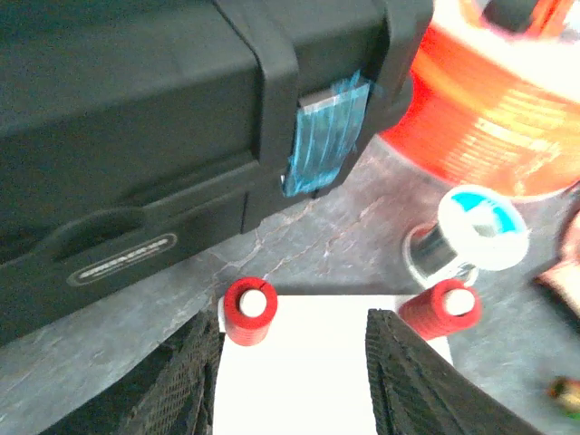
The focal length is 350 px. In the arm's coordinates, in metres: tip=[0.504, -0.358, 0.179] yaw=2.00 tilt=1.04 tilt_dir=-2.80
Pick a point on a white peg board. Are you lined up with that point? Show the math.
White peg board: at (308, 385)
Going straight down, the gripper lands at: (266, 405)
Offset right in the image ≈ 0.026 m
Offset up in the image ≈ 0.012 m
Image right, in the arm's axes = (cos(yaw), sin(yaw)) = (cos(2.00), sin(2.00)) = (-0.416, 0.909)
Image up, in the arm's axes = (-sin(yaw), cos(yaw)) = (-0.909, -0.416)
Move = offset right * image right + offset up * image up = 0.026 * (-0.416, 0.909) + 0.012 * (-0.909, -0.416) = (-0.022, 0.019) m
Target = tip + move = (0.504, -0.358) + (-0.022, 0.019) = (0.482, -0.339) m
Distance to move = sqrt((-0.022)^2 + 0.019^2) = 0.029 m
Lined up (within 0.02 m)? 0.029 >= 0.02, so no
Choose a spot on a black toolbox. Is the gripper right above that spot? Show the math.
Black toolbox: at (137, 136)
Going straight down, the gripper lands at: (266, 405)
Offset right in the image ≈ -0.062 m
Offset up in the image ≈ 0.077 m
Image right, in the arm's axes = (cos(yaw), sin(yaw)) = (cos(2.00), sin(2.00)) = (-0.416, 0.909)
Image up, in the arm's axes = (-sin(yaw), cos(yaw)) = (-0.909, -0.416)
Move = offset right * image right + offset up * image up = -0.062 * (-0.416, 0.909) + 0.077 * (-0.909, -0.416) = (-0.044, -0.088) m
Target = tip + move = (0.504, -0.358) + (-0.044, -0.088) = (0.460, -0.446) m
Distance to move = sqrt((-0.044)^2 + (-0.088)^2) = 0.098 m
Lined up (within 0.02 m)? 0.098 >= 0.02, so no
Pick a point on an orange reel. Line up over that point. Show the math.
Orange reel: at (507, 101)
Going straight down, the gripper lands at: (266, 405)
Offset right in the image ≈ 0.159 m
Offset up in the image ≈ 0.189 m
Image right, in the arm's axes = (cos(yaw), sin(yaw)) = (cos(2.00), sin(2.00)) = (-0.416, 0.909)
Image up, in the arm's axes = (-sin(yaw), cos(yaw)) = (-0.909, -0.416)
Move = offset right * image right + offset up * image up = 0.159 * (-0.416, 0.909) + 0.189 * (-0.909, -0.416) = (-0.238, 0.066) m
Target = tip + move = (0.504, -0.358) + (-0.238, 0.066) = (0.266, -0.292) m
Distance to move = sqrt((-0.238)^2 + 0.066^2) = 0.247 m
Lined up to begin with (within 0.02 m)? 0.247 >= 0.02, so no
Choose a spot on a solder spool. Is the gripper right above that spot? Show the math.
Solder spool: at (471, 234)
Going straight down, the gripper lands at: (266, 405)
Offset right in the image ≈ 0.135 m
Offset up in the image ≈ 0.104 m
Image right, in the arm's axes = (cos(yaw), sin(yaw)) = (cos(2.00), sin(2.00)) = (-0.416, 0.909)
Image up, in the arm's axes = (-sin(yaw), cos(yaw)) = (-0.909, -0.416)
Move = offset right * image right + offset up * image up = 0.135 * (-0.416, 0.909) + 0.104 * (-0.909, -0.416) = (-0.151, 0.079) m
Target = tip + move = (0.504, -0.358) + (-0.151, 0.079) = (0.353, -0.279) m
Distance to move = sqrt((-0.151)^2 + 0.079^2) = 0.170 m
Lined up (within 0.02 m)? 0.170 >= 0.02, so no
